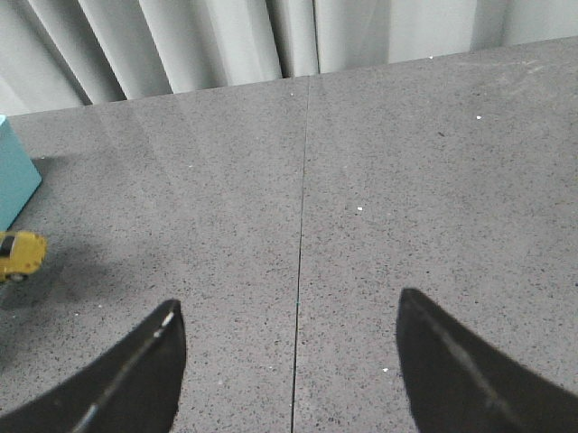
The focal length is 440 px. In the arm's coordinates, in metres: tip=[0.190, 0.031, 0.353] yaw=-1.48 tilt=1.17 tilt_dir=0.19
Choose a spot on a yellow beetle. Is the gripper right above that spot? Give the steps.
Yellow beetle: at (23, 248)
Going straight down, the gripper lands: below the image
Gap right in the image ≈ -0.294 m
Gap up in the image ≈ 0.214 m
Image right, in the arm's axes = (cos(yaw), sin(yaw)) = (cos(-1.48), sin(-1.48)) = (0.091, -0.996)
Image up, in the arm's axes = (-sin(yaw), cos(yaw)) = (0.996, 0.091)
Move = gap right × image right + gap up × image up = -0.294 × (0.091, -0.996) + 0.214 × (0.996, 0.091) = (0.186, 0.312) m
Target = tip + move = (0.190, 0.031) + (0.186, 0.312) = (0.376, 0.343) m
Distance to move = √(0.186² + 0.312²) = 0.363 m
Lined up (within 0.02 m)? 0.363 ≥ 0.02, so no
